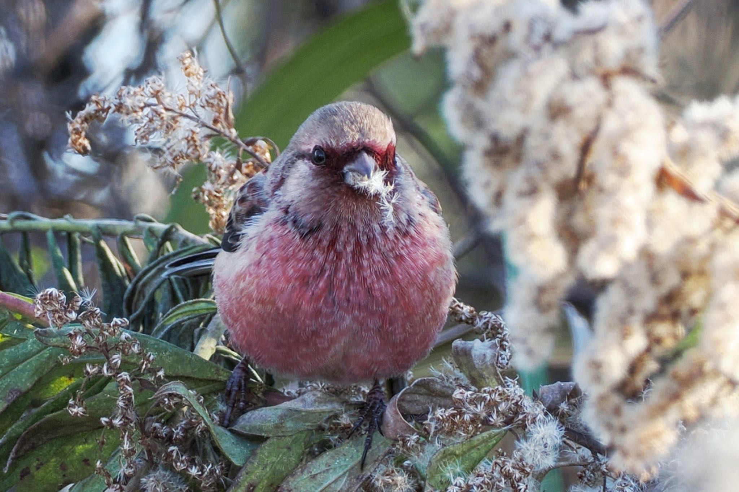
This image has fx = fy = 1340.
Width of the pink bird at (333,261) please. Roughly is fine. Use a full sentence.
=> The physical width of the pink bird at (333,261) comes out to 7 cm.
